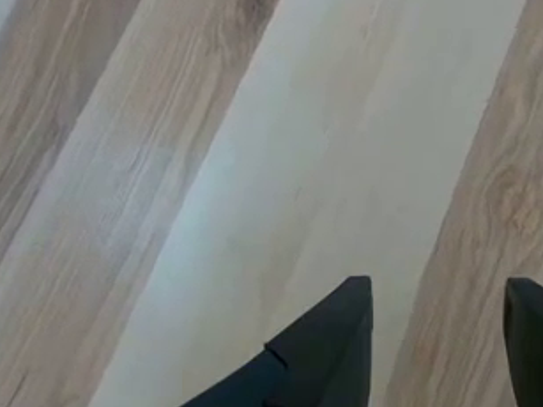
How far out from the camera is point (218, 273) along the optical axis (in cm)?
20.5

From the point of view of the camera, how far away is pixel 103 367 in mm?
201

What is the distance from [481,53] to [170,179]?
0.126 meters

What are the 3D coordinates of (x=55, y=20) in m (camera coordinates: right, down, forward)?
(-0.073, -0.063, 0.217)

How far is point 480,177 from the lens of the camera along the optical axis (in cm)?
20.8

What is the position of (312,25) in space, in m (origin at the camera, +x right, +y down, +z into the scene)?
(0.016, -0.066, 0.216)

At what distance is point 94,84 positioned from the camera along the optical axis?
21.4 centimetres

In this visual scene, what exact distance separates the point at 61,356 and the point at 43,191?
55 millimetres

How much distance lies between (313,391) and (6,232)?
0.169m

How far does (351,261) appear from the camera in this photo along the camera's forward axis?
205mm

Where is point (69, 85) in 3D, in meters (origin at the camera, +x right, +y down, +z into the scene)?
(-0.067, -0.040, 0.214)

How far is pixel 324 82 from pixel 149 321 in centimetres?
10.4

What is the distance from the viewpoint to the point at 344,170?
209mm

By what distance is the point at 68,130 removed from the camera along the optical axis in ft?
0.694

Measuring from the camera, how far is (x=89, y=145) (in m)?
0.211

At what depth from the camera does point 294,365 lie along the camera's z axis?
71 millimetres

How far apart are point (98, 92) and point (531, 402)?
0.176 meters

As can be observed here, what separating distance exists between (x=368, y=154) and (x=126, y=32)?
96 mm
